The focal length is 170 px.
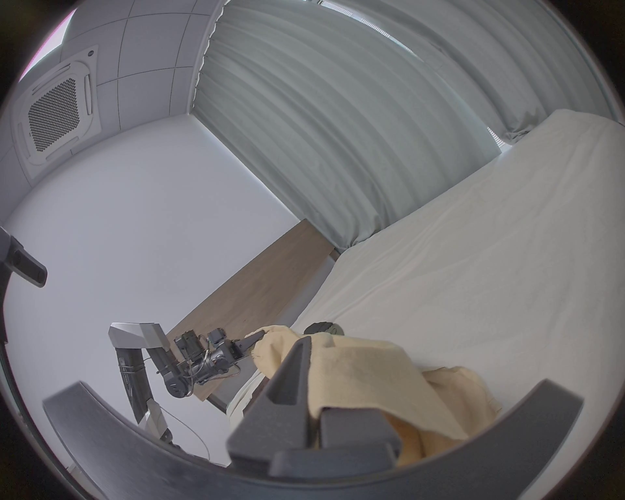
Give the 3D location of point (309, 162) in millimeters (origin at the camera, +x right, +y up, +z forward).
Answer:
(-21, 683, 1214)

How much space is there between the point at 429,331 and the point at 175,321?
1.164 m

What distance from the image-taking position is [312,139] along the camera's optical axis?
3.562ft

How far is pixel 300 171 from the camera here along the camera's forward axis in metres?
1.307

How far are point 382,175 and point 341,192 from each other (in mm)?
338

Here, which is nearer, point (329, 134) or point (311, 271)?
point (329, 134)

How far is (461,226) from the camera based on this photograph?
487 millimetres

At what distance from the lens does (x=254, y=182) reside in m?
1.535

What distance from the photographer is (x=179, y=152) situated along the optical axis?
3.993 feet

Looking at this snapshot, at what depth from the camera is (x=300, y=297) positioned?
1205mm

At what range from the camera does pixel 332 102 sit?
0.859 metres

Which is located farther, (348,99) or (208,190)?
(208,190)

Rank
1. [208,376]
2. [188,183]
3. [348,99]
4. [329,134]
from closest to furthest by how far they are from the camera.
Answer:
[208,376] → [348,99] → [329,134] → [188,183]

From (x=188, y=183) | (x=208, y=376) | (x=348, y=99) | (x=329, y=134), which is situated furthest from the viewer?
(x=188, y=183)

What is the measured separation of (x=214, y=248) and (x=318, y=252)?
820mm

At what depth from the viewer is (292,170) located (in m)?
1.327

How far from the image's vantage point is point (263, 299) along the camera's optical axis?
103.8 centimetres

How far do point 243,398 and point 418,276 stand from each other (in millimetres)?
894

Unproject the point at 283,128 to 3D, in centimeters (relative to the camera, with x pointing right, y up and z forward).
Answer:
(-22.3, 95.8, 113.8)

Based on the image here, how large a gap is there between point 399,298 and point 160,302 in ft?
3.987

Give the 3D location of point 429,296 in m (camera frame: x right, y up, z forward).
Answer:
(0.324, -0.126, 0.400)

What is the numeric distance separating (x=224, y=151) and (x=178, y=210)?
2.912 feet

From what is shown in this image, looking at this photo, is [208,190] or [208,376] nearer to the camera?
[208,376]
